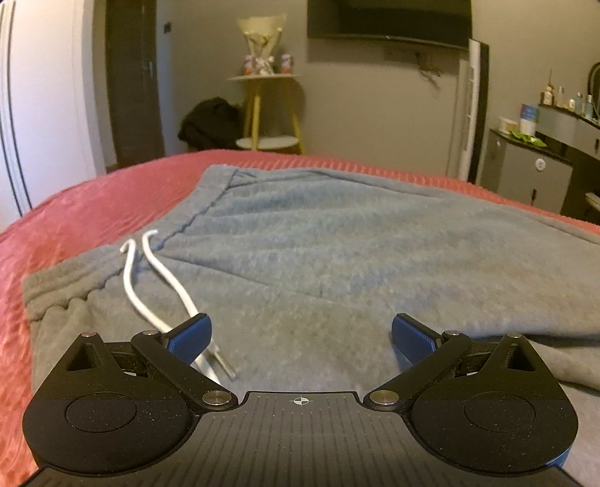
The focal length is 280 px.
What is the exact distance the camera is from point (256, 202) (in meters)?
0.35

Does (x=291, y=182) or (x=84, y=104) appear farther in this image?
(x=84, y=104)

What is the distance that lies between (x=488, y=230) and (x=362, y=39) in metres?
1.70

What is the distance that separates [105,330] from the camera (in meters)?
0.17

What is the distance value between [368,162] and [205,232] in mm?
1727

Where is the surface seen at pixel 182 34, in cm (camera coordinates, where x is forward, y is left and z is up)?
(187.6, 103.7, 185.5)

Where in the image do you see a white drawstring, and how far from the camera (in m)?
(171,281), 0.209 m

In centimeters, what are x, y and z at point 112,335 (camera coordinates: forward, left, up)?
(16.9, 13.7, -6.6)

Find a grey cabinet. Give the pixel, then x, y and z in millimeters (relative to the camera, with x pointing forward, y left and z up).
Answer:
(526, 178), at (1009, -1061, 315)

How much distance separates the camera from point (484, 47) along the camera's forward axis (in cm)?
94.6

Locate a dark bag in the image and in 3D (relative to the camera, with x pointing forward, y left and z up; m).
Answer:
(210, 126), at (1.761, 0.602, 0.794)

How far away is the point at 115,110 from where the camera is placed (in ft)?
8.53

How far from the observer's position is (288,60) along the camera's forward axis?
1.42 m

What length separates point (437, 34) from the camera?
3.832 feet

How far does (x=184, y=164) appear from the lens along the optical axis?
0.57m

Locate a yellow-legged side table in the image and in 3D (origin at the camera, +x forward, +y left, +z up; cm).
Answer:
(269,110), at (191.4, 22.5, 96.4)

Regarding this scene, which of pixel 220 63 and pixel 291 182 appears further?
pixel 220 63

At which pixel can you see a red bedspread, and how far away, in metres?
(79, 209), 0.384 metres

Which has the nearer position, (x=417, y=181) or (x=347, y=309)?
(x=347, y=309)

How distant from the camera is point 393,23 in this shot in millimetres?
1243

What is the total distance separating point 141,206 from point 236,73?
1950 millimetres

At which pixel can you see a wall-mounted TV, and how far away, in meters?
[388,15], 1.222 meters

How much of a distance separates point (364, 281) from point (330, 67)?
1848 mm
